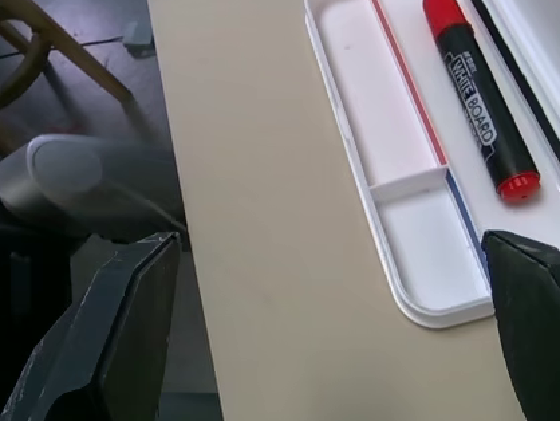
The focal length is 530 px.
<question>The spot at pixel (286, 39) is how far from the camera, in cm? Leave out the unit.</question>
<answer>30.3</answer>
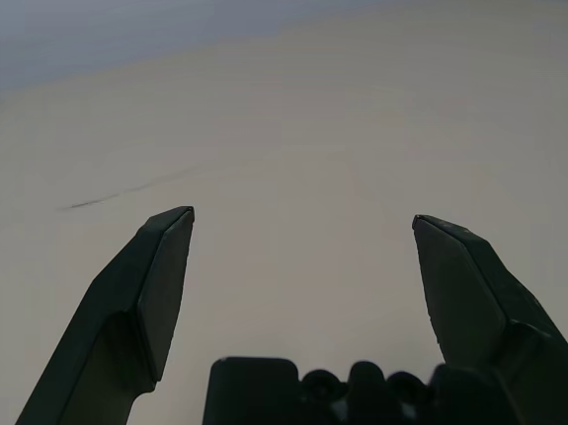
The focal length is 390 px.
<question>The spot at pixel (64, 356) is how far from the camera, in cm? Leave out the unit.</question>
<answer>6.7</answer>
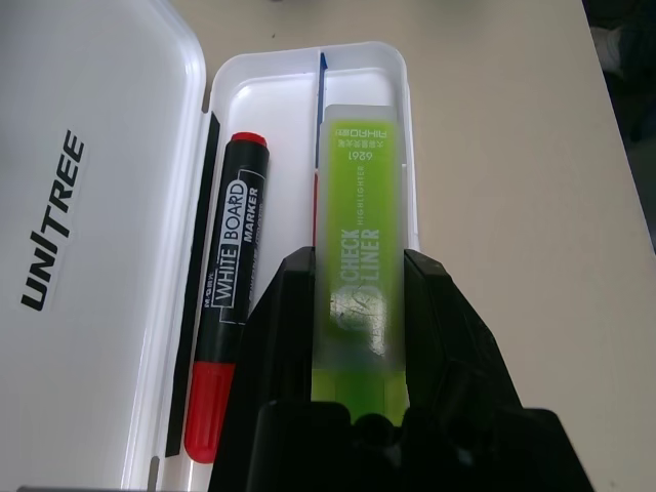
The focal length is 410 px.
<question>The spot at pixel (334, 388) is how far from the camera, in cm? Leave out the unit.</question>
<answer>9.6</answer>
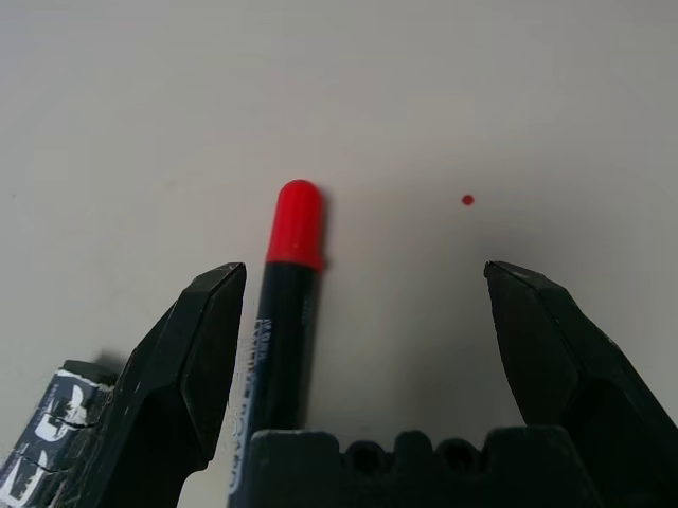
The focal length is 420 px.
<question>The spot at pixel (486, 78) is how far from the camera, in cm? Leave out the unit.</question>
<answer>16.0</answer>
